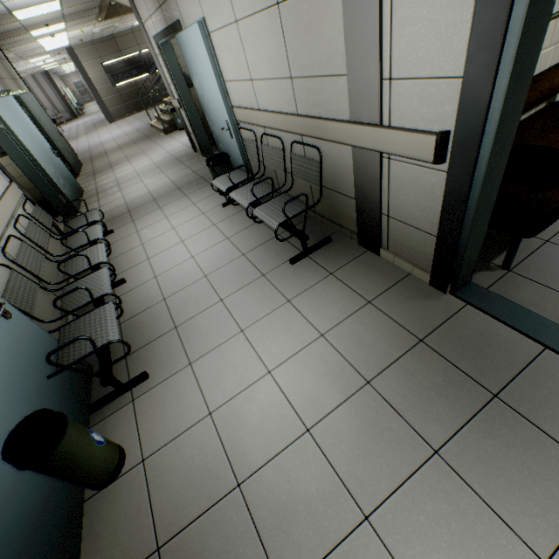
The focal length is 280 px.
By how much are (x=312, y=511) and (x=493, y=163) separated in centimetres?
209

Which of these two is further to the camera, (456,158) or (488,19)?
(456,158)

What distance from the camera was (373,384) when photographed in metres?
1.85

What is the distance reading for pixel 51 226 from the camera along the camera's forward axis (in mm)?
3820

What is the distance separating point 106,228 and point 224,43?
2773mm

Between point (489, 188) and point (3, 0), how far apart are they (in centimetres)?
835

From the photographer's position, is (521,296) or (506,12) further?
(521,296)

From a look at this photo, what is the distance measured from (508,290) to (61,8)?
10660 mm

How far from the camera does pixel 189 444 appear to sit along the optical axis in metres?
1.86

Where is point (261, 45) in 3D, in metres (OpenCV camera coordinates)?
(-0.17, -2.19, 2.62)

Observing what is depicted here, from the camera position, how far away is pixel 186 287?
122 inches

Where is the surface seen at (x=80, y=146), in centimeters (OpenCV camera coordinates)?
(-863, -579, 1214)

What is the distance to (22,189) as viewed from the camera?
3.88 metres

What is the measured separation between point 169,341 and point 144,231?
251cm

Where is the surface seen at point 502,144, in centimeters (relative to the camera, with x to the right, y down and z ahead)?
(118, -71, 147)

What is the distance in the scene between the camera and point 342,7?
1705 millimetres

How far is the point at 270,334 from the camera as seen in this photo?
92.4 inches

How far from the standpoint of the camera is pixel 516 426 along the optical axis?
1.51 m

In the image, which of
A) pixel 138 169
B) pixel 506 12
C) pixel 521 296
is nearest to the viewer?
pixel 506 12

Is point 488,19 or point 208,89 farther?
point 208,89

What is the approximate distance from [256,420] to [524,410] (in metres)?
1.56

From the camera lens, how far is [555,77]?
2482 mm

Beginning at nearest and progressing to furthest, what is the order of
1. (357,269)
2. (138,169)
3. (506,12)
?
(506,12) → (357,269) → (138,169)
